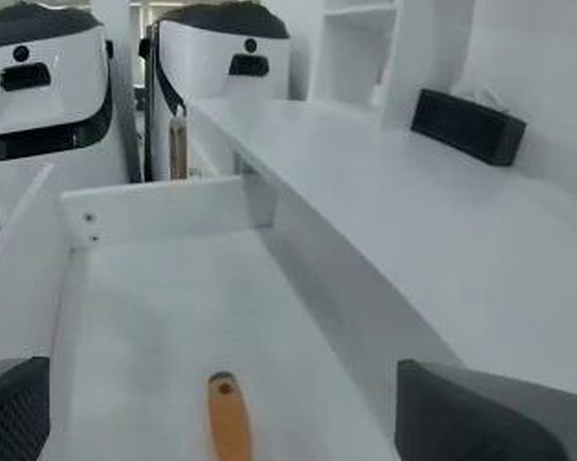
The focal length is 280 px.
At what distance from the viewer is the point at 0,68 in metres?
0.47

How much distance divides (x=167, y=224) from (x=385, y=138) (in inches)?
15.39

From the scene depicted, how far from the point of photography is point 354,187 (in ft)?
0.84

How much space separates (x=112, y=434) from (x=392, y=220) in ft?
0.86

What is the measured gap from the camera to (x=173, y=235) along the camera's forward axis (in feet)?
1.11

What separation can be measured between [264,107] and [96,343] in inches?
22.25

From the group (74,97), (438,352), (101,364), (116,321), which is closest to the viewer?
(438,352)

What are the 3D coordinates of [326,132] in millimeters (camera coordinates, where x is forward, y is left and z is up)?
(441, -65, 157)

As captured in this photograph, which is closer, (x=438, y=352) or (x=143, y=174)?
(x=438, y=352)

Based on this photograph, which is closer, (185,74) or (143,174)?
(185,74)

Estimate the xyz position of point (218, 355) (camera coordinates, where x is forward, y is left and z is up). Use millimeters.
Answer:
(227, 58, -112)

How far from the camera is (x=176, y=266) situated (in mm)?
305

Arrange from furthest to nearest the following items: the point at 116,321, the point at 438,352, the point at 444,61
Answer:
1. the point at 444,61
2. the point at 116,321
3. the point at 438,352

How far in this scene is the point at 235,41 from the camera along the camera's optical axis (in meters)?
0.84

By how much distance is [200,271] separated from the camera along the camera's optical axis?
308 millimetres

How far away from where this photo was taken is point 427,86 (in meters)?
0.57

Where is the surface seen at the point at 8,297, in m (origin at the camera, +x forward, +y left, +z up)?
(0.127, 0.190, -0.049)

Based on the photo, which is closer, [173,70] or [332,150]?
[332,150]

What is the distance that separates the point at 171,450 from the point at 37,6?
1.11 meters

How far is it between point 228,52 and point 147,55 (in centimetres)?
45.8

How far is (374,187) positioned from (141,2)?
5.46m

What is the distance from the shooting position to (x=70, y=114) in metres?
0.68

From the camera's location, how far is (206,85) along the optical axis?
2.870 feet
